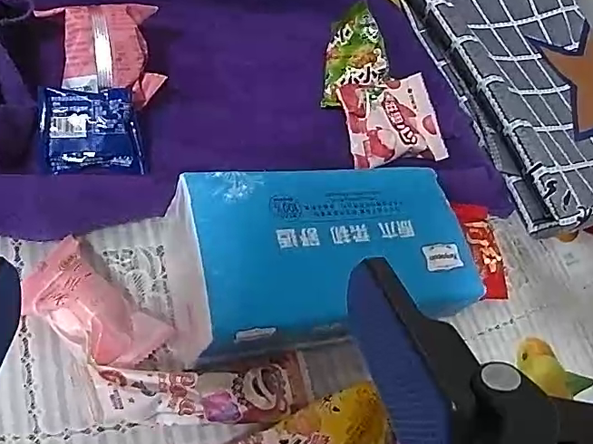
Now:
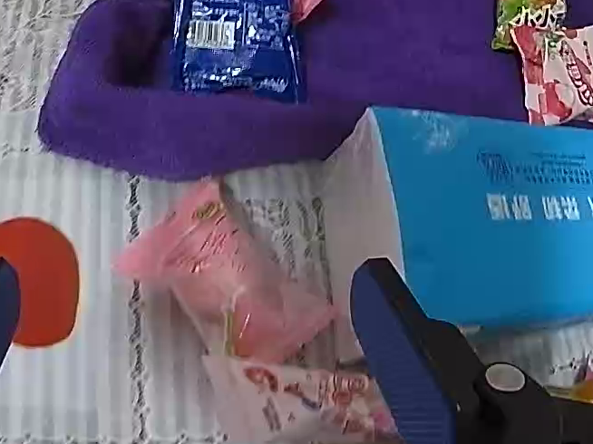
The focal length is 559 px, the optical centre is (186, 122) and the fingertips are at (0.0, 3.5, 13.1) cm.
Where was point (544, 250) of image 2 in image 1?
[334, 269]
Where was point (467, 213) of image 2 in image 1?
[260, 247]
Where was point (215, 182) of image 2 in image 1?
[76, 240]
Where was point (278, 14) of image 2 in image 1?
[120, 105]
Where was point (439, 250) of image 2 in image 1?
[235, 278]
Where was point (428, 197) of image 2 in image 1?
[226, 238]
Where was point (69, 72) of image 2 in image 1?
out of view
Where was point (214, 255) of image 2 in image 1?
[72, 292]
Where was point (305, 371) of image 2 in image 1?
[149, 373]
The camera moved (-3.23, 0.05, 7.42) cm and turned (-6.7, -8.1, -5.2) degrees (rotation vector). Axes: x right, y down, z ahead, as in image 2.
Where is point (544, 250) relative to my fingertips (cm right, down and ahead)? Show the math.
In image 1: (334, 269)
Lens distortion: too large to triangulate
Depth by eye ≈ 16.9 cm
Right of the camera ≈ 13.0 cm
Down from the camera ≈ 4.7 cm
From the fingertips = (right, down, depth) - fingertips = (13.0, 4.7, 16.9) - (0.0, 3.5, 13.1) = (13.0, 1.2, 3.8) cm
Is that point where the fingertips would close? no
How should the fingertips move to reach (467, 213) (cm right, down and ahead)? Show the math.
In image 1: (260, 247)
Lens distortion: too large to triangulate
Depth by eye ≈ 17.3 cm
Right of the camera ≈ 9.7 cm
Down from the camera ≈ 3.1 cm
From the fingertips = (right, down, depth) - fingertips = (9.7, 3.1, 17.3) - (0.0, 3.5, 13.1) = (9.7, -0.4, 4.2) cm
Is that point where the fingertips would close? no
